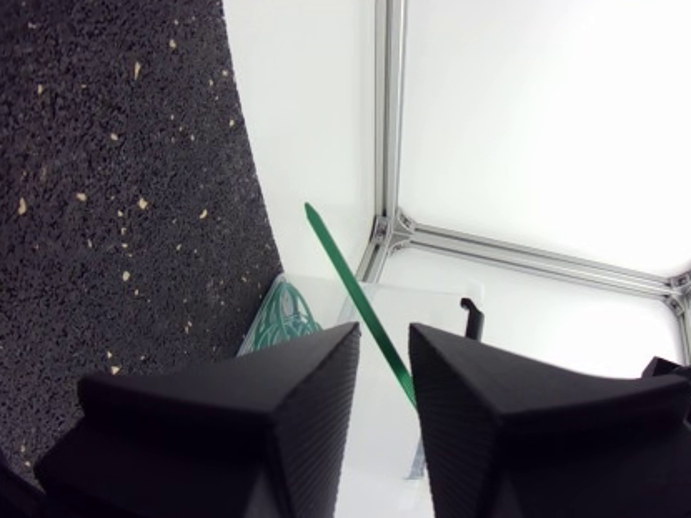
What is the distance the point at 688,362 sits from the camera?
22.00 inches

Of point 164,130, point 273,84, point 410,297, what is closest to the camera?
point 164,130

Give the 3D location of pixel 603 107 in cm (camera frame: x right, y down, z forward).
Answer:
(40.4, -23.6, 46.1)

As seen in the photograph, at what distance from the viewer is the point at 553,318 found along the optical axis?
684 mm

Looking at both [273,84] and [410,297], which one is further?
[410,297]

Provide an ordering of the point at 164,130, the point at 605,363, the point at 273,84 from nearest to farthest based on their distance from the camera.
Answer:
the point at 164,130, the point at 273,84, the point at 605,363

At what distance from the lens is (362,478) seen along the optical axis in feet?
1.761

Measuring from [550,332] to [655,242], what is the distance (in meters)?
0.308

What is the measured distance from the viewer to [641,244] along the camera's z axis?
62.0 cm

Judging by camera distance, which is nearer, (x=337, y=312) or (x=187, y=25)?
(x=187, y=25)

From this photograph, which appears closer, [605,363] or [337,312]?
[337,312]

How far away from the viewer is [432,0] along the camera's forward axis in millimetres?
444

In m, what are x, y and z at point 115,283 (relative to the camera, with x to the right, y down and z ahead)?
(-0.111, 0.014, 0.158)

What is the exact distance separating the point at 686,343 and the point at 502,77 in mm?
725

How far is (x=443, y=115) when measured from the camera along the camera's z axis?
1.933ft

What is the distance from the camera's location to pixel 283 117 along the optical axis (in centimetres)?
29.5

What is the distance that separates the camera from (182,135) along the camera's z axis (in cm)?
18.0

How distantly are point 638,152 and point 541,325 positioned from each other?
38.6cm

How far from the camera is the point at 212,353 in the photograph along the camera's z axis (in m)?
0.259

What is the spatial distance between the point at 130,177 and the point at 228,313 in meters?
0.143

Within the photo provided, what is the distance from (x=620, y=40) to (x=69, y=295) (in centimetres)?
65.2

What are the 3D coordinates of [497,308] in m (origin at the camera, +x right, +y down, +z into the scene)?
(0.300, 0.104, 0.711)
